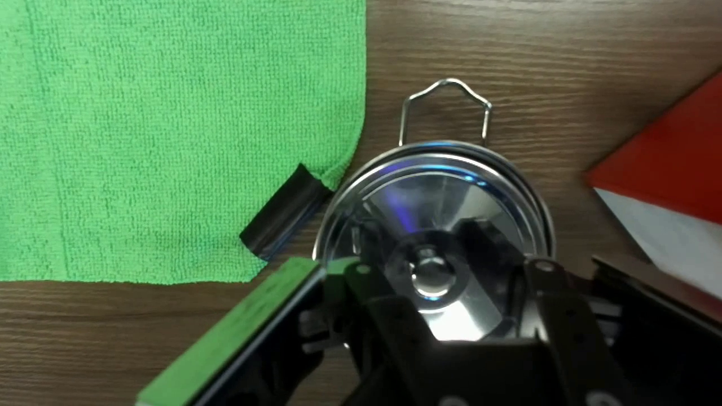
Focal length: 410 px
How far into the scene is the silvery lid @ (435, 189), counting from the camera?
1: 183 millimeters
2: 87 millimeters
1
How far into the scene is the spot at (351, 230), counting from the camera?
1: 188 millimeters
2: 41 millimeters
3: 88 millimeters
1
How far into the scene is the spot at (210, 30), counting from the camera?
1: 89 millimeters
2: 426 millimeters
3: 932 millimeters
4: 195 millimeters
4
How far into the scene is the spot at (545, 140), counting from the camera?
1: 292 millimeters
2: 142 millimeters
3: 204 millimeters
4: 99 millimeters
3
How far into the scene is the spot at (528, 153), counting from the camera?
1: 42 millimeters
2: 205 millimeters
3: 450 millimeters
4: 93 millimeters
2
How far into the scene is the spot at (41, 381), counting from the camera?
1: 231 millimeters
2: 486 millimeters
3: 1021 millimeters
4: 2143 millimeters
1
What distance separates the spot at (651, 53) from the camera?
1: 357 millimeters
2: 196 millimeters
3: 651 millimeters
2
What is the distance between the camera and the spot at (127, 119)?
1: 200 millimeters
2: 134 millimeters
1
